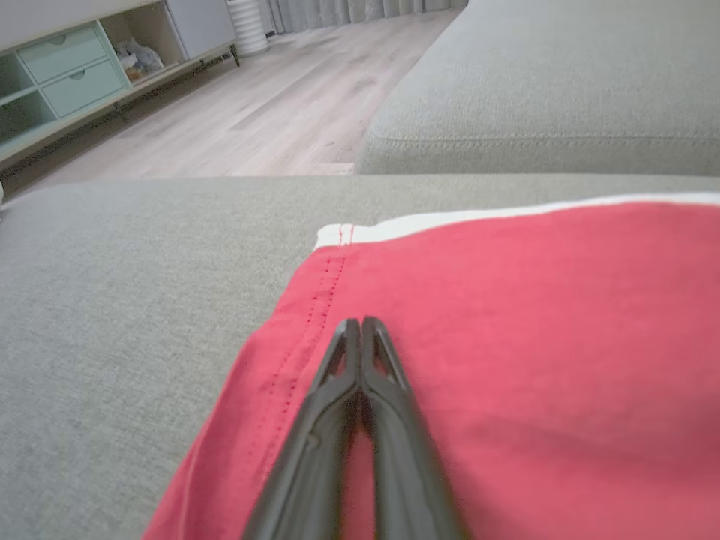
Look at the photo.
Looking through the camera, the spot at 438,114 is about 0.42 m away.
The spot at 244,145 lies at roughly 1.49 m from the camera.
The depth of the spot at 316,130 is 1.47 m.
The z-distance from the camera to the spot at 144,136 is 1.85 m.
Measured from the camera, the spot at 91,466 is 0.12 m away.
